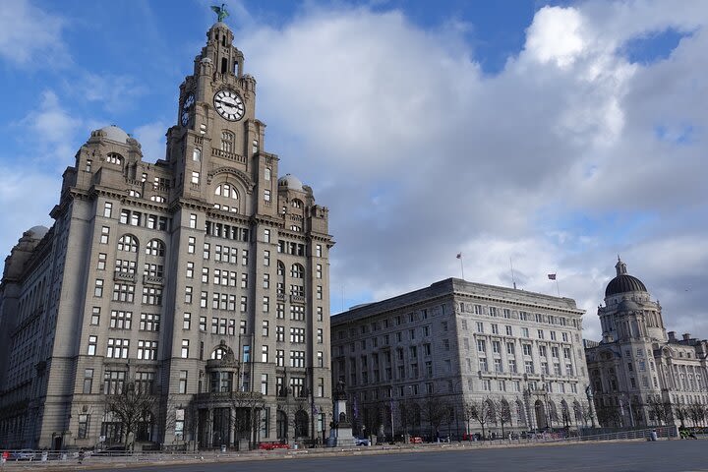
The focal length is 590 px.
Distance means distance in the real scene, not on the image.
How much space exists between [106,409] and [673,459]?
66.3m

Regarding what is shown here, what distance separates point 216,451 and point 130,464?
1772 centimetres

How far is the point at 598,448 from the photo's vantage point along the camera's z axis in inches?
2297

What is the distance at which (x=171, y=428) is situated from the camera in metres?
79.2

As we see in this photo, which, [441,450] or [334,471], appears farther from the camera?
[441,450]

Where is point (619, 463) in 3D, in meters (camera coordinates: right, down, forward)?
(15.50, 13.31, 34.59)

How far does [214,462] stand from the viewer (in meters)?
52.0

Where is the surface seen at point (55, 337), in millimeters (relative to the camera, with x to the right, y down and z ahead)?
(-39920, 13614, 79125)

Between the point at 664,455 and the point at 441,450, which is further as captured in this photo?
the point at 441,450

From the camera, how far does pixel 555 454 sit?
1925 inches

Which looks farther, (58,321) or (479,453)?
(58,321)

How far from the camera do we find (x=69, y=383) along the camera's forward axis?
77.9 m

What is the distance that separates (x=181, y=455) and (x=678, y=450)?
43.9m

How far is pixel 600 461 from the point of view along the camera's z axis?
37062mm

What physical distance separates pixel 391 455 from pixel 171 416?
3637 centimetres

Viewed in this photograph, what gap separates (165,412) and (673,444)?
61.5 m

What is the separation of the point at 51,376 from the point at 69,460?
31.4 m

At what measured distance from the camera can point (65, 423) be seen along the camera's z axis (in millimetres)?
75625

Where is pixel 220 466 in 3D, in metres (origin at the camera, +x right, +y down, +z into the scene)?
(-9.99, 17.29, 44.34)

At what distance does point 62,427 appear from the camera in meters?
75.7

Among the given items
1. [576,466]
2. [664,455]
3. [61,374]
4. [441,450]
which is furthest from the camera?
[61,374]

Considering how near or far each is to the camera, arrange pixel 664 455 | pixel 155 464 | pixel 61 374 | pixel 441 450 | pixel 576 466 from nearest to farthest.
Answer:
pixel 576 466, pixel 664 455, pixel 155 464, pixel 441 450, pixel 61 374

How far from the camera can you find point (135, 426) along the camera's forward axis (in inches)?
2840
